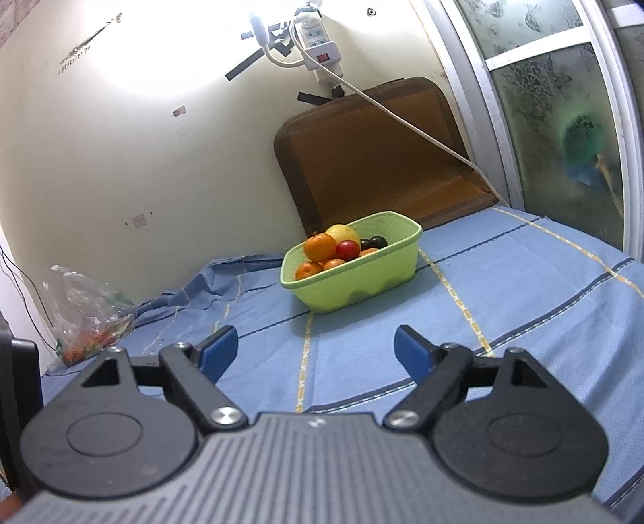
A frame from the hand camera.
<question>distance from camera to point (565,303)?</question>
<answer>185 millimeters</answer>
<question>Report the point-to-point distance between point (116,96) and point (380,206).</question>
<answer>666 millimeters</answer>
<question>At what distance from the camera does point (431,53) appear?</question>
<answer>505 millimeters</answer>
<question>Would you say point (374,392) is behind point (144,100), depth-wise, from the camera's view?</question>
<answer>no</answer>
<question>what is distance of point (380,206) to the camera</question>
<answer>589 millimeters</answer>
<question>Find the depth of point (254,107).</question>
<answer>541 millimeters</answer>
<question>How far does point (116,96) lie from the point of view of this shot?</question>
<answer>508 millimeters</answer>
